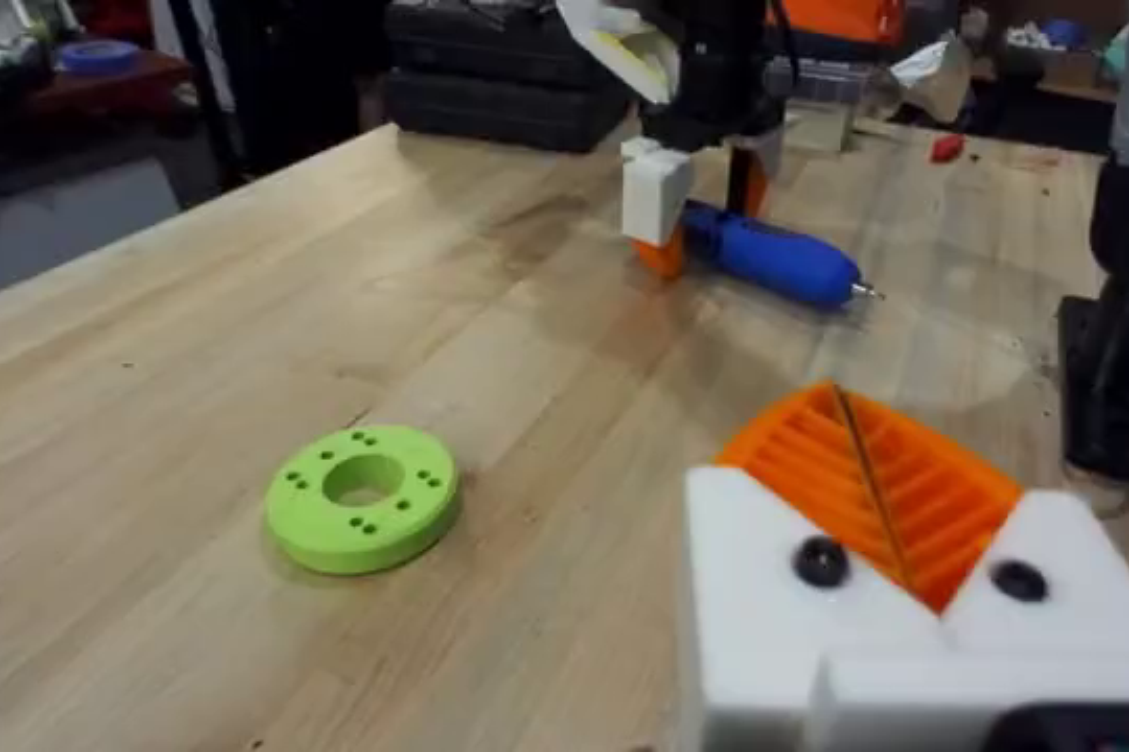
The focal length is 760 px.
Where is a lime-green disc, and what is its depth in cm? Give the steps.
Pixel: (360, 494)
Endpoints: (266, 500), (456, 500)
Apparent span = 456 - 266 = 190 px
True span ~ 8.8 cm
Distance = focal length * true span / apparent span = 760 * 8.8 / 190 = 35.2 cm
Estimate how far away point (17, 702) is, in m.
0.294
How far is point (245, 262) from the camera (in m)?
0.586
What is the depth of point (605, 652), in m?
0.322
